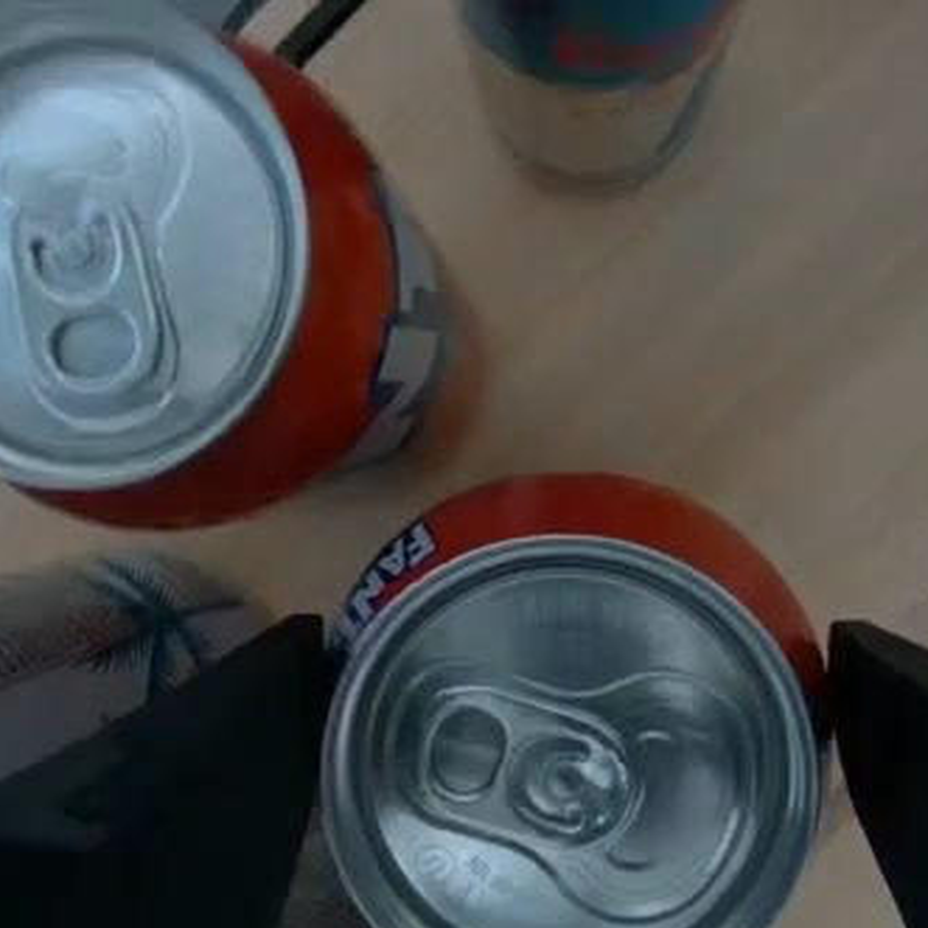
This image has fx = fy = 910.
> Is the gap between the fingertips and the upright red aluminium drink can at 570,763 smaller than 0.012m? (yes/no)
No.
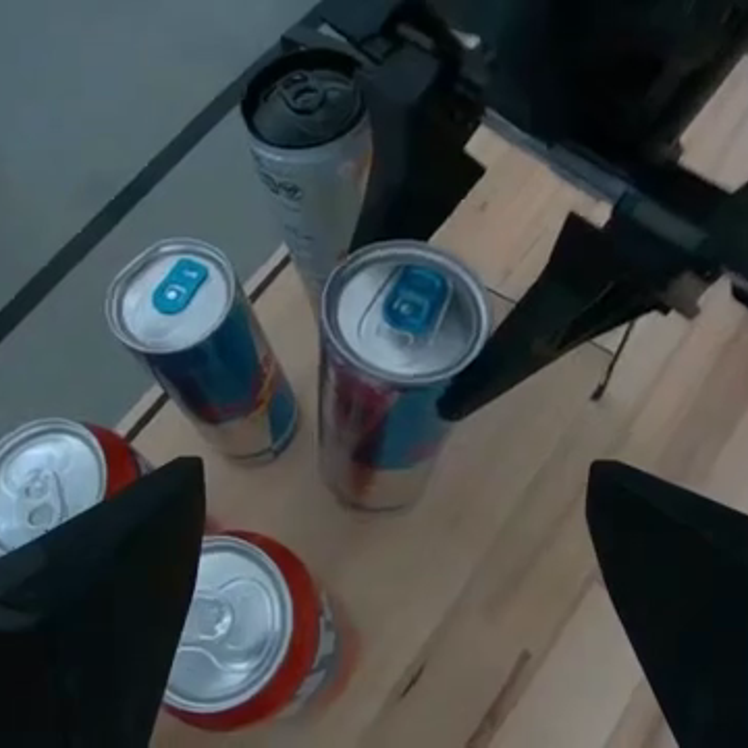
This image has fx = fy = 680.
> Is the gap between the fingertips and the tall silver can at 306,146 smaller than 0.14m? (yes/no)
No.
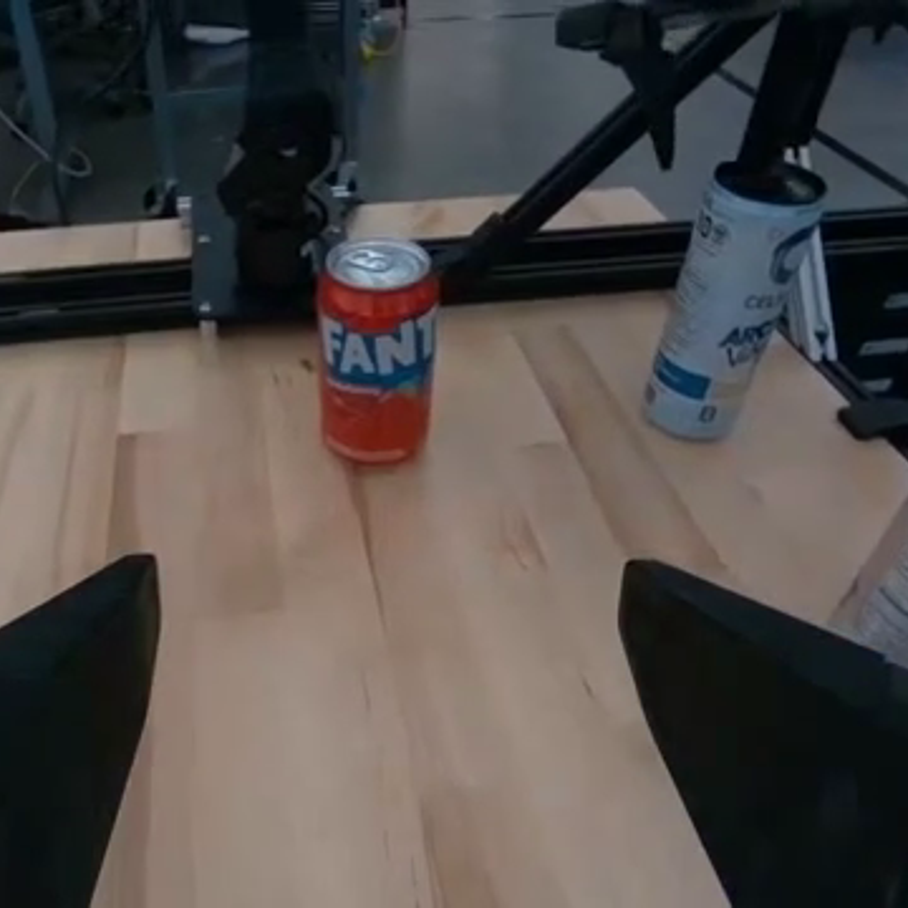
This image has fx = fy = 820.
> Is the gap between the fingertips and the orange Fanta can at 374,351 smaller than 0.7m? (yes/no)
Yes.
